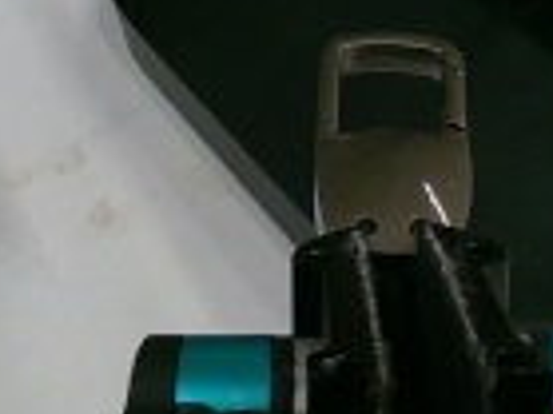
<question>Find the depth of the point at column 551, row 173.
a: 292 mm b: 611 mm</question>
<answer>a</answer>
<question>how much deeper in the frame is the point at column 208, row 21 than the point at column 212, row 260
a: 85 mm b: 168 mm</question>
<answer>a</answer>
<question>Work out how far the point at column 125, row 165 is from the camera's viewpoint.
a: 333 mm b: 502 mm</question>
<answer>a</answer>
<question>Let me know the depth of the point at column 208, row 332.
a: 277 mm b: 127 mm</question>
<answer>a</answer>
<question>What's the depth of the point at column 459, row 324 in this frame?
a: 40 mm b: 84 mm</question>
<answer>b</answer>
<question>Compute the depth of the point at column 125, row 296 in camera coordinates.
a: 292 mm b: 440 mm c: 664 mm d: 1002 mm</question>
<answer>a</answer>
